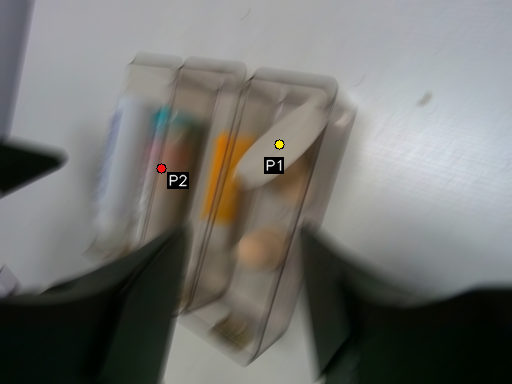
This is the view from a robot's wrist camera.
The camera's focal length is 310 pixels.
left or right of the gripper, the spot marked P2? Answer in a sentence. From the hand's current position, the spot marked P2 is to the left.
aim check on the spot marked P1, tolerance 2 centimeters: No
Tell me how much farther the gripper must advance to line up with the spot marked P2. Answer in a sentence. Only counting the approach direction, the spot marked P2 is forward of the fingertip plane by 13.9 centimeters.
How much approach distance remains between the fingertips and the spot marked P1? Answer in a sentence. The forward offset of the spot marked P1 from the gripper's fingertips along the approach axis is 8.5 centimeters.
